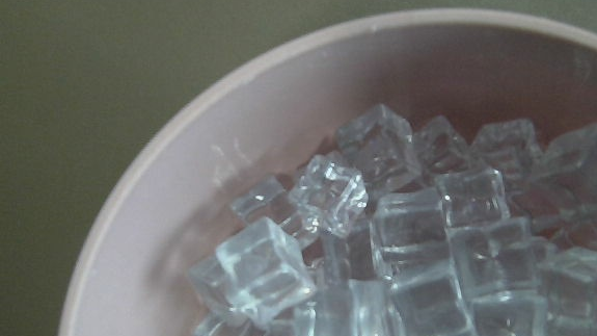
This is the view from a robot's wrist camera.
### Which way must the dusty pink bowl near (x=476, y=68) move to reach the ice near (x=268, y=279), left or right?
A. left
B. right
A

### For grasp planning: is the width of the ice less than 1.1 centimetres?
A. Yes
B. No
B

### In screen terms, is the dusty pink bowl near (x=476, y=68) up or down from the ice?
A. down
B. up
B

